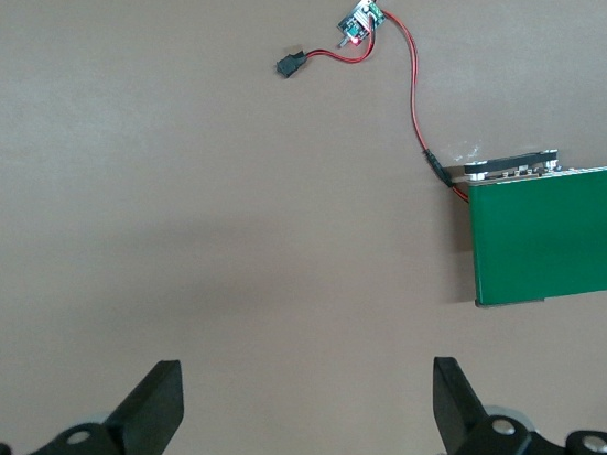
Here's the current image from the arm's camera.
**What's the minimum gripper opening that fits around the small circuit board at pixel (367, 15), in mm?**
About 33 millimeters

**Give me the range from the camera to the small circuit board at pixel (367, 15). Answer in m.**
About 0.520 meters

